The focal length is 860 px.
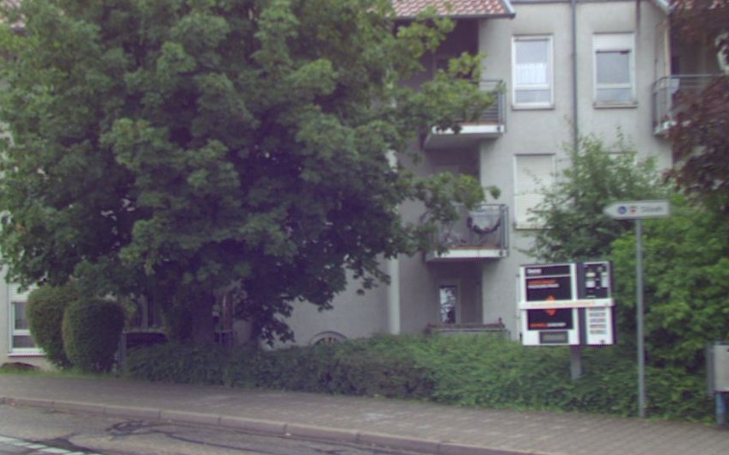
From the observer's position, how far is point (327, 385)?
1285 centimetres

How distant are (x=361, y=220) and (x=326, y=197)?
1.00 m

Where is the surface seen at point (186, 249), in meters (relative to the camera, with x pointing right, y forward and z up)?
(-2.46, 11.68, -0.29)

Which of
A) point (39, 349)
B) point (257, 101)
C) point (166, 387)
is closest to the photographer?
point (257, 101)

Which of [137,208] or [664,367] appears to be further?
[137,208]

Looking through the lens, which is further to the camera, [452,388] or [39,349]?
[39,349]

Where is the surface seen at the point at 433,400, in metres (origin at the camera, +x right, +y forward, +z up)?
(0.94, 11.96, -2.34)

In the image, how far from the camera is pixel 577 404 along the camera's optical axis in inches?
439

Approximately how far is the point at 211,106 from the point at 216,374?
478cm

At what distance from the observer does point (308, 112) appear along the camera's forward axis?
42.0ft

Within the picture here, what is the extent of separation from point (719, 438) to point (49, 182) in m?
10.5

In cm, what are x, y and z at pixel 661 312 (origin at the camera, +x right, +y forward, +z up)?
(365, 1101, -104)

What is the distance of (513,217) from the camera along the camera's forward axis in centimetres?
2037

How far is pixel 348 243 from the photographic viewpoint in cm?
1679

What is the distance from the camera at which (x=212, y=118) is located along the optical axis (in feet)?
38.9

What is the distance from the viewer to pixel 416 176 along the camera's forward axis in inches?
583

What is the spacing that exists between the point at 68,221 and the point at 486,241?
10.7 metres

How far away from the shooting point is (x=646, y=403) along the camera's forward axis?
10.8m

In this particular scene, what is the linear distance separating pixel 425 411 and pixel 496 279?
30.5ft

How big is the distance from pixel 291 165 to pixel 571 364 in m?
4.95

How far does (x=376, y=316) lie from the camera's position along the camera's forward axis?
21.0 m

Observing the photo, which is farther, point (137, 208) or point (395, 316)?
point (395, 316)

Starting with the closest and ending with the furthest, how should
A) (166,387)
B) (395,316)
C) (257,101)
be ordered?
(257,101)
(166,387)
(395,316)
